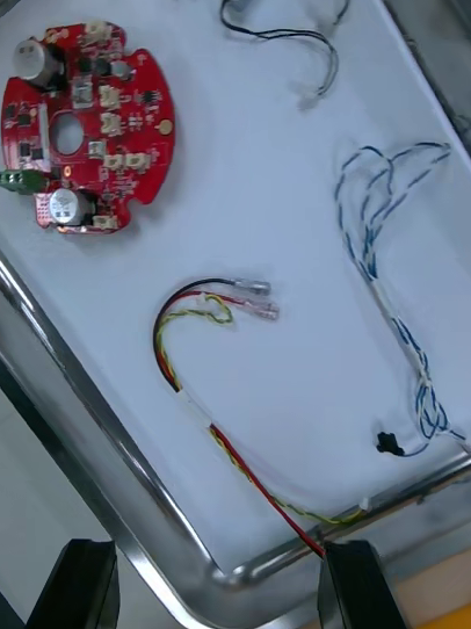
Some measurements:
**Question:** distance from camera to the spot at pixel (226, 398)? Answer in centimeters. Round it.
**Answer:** Approximately 23 centimeters.

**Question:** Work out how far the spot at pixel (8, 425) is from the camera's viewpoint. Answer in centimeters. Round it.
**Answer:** About 25 centimeters from the camera.

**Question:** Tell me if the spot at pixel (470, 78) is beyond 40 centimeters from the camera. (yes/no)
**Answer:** No

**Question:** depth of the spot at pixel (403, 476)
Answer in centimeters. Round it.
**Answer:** Its depth is about 23 centimeters.

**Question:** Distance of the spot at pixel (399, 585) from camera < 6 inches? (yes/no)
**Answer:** No

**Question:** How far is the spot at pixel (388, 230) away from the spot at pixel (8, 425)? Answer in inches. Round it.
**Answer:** Straight line: 9 inches.

